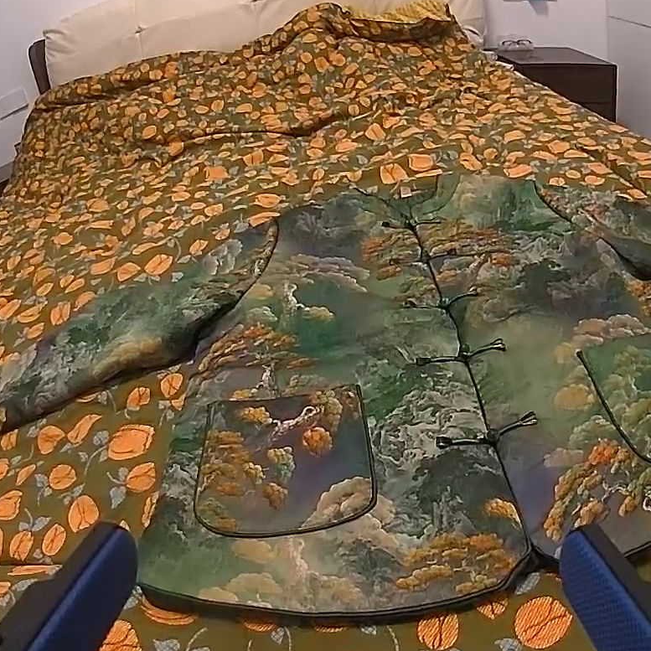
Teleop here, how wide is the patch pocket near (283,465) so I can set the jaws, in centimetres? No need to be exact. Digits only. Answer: 14
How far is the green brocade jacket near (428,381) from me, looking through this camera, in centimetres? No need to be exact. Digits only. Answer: 46
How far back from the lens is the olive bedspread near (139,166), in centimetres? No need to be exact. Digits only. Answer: 122
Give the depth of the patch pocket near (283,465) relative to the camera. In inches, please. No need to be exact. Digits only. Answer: 16
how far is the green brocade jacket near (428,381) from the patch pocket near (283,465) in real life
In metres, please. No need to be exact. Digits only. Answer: 0.15
